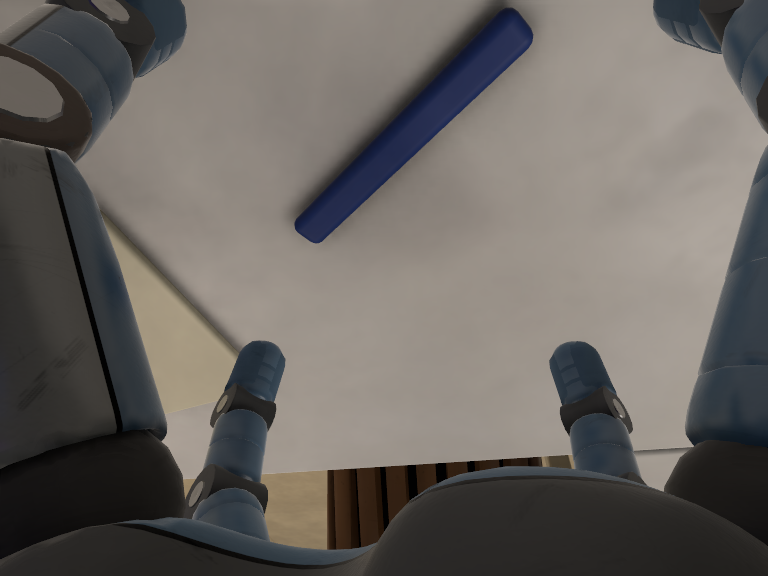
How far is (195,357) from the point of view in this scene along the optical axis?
319 millimetres

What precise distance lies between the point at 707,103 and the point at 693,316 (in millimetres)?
137

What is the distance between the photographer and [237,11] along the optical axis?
0.186m

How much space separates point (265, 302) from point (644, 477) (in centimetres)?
36.8

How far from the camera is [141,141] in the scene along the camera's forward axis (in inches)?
8.81

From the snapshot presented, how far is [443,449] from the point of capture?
0.402 metres

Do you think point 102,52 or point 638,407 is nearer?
point 102,52

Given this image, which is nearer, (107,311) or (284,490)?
(107,311)

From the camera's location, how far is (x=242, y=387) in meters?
0.198

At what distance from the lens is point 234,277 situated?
0.917 feet

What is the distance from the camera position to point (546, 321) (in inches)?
11.59

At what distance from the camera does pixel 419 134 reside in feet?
0.675

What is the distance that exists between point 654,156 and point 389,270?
0.142 m

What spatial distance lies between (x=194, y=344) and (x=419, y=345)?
148mm

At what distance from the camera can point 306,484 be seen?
6.784ft

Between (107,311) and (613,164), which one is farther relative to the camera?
(613,164)

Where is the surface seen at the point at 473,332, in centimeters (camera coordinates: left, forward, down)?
(-5.7, 30.3, 2.9)

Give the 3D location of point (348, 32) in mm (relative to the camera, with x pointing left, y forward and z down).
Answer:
(14, 189, -102)

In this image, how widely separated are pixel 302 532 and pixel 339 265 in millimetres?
2534

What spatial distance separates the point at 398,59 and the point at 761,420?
7.27 inches

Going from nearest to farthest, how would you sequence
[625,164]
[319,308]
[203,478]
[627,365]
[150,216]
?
[203,478]
[625,164]
[150,216]
[319,308]
[627,365]

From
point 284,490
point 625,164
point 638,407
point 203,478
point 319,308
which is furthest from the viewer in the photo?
point 284,490

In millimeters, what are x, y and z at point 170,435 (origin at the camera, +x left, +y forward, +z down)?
(182, 403, 126)
